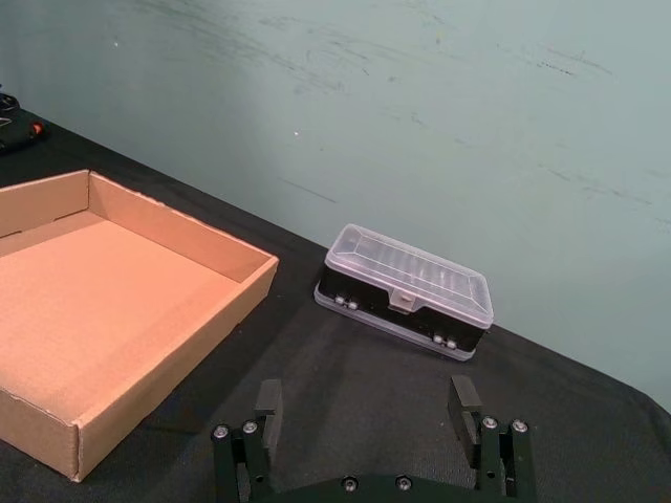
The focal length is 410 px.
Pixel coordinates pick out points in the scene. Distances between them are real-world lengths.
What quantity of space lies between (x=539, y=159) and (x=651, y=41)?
0.18 metres

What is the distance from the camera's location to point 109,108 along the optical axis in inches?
33.12

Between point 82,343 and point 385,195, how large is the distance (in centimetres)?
53.7

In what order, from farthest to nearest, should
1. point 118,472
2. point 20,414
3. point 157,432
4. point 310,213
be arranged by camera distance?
point 310,213
point 157,432
point 118,472
point 20,414

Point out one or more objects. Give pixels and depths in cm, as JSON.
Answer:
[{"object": "box", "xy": [179, 357], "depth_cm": 24.1}]

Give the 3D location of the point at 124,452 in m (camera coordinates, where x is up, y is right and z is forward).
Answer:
(-0.104, -0.109, 0.212)

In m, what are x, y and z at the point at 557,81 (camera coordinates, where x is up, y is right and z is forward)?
(0.237, 0.307, 0.566)

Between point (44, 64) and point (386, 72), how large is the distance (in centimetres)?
73.3

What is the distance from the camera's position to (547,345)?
0.71 metres

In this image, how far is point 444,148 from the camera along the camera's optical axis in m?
0.65

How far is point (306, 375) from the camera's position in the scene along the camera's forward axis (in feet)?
0.98

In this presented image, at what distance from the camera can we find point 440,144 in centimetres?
64.8

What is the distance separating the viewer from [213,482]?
0.21 metres

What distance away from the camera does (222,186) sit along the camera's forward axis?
816mm

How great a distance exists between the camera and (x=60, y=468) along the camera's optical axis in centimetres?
19.2

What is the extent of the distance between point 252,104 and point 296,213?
0.21 meters

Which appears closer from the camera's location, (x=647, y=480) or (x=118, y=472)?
(x=118, y=472)

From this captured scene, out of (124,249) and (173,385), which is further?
(124,249)
